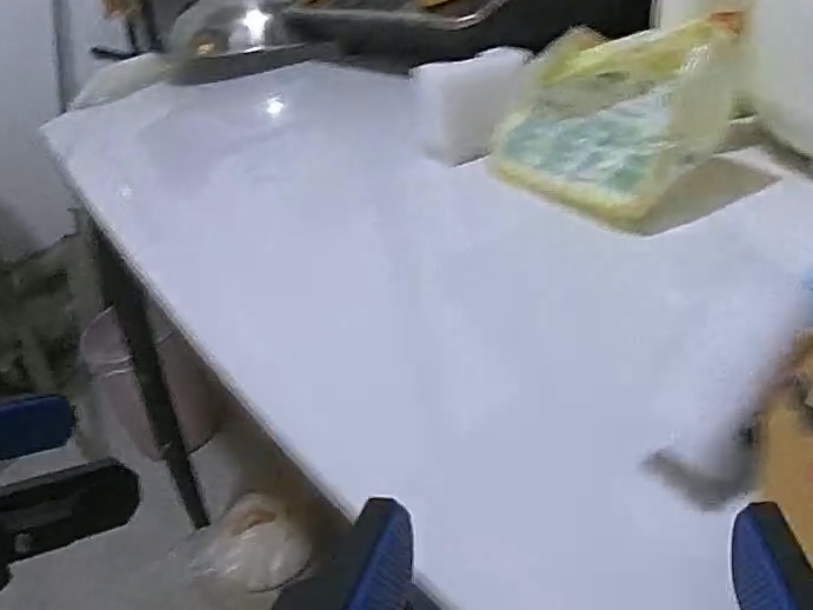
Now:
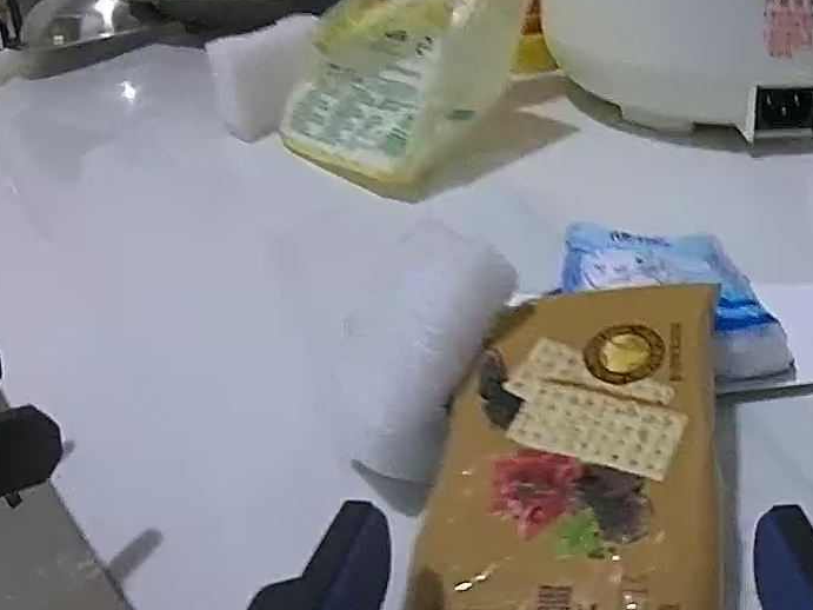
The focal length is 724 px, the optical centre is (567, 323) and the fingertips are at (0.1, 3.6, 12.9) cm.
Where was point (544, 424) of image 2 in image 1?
out of view
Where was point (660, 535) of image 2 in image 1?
out of view
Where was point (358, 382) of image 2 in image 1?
[671, 395]
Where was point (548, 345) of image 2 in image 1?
out of view
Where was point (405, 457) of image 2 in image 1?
[721, 458]
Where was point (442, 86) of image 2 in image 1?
[672, 131]
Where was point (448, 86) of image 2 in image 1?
[677, 131]
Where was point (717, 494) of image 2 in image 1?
out of view
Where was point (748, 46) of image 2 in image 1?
out of view
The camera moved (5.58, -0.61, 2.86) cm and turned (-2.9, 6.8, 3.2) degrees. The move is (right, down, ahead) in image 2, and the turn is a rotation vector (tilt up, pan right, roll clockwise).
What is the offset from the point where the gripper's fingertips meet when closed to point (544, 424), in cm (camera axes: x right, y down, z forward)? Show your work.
Match in image 1: out of view, so can't triangulate
Estimated depth ≈ 14.8 cm
Right of the camera = (x - centre x) · depth / focal length = (544 - 567) · 14.8 / 724 = -0.5 cm
Down from the camera = (y - centre y) · depth / focal length = (424 - 323) · 14.8 / 724 = 2.1 cm
From the fingertips = (right, down, depth) - fingertips = (-0.5, 2.1, 14.8) - (0.1, 3.6, 12.9) = (-0.6, -1.5, 1.9) cm
Between the fingers? no
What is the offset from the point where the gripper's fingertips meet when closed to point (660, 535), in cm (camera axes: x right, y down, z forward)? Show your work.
Match in image 1: out of view, so can't triangulate
Estimated depth ≈ 12.7 cm
Right of the camera ≈ 1.7 cm
Down from the camera ≈ 3.9 cm
From the fingertips = (right, down, depth) - fingertips = (1.7, 3.9, 12.7) - (0.1, 3.6, 12.9) = (1.6, 0.3, -0.2) cm
Between the fingers? yes
